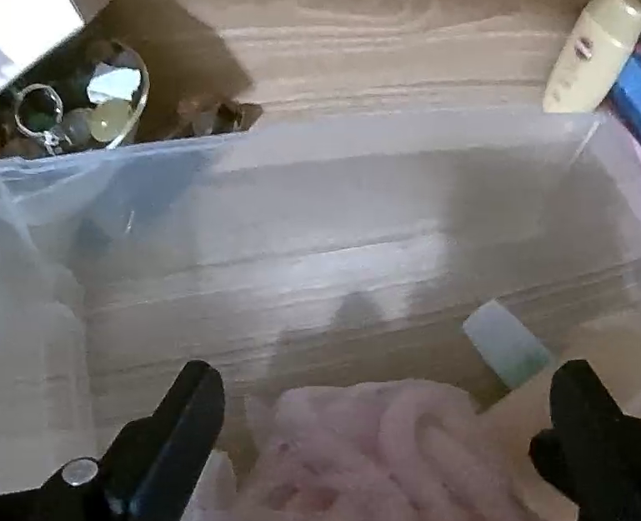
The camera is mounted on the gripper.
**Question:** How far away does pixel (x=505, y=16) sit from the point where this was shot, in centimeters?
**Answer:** Pixel (x=505, y=16) sits about 28.2 cm away.

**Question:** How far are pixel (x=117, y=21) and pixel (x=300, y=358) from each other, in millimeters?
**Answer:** Roughly 187 mm in a straight line.

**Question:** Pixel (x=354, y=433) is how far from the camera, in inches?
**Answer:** It's about 5.9 in away.

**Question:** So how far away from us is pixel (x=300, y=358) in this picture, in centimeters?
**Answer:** Maybe 20.5 cm.

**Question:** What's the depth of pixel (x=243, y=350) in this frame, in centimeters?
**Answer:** I'd say 20.4 cm.

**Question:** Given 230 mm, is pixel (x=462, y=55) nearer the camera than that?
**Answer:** no

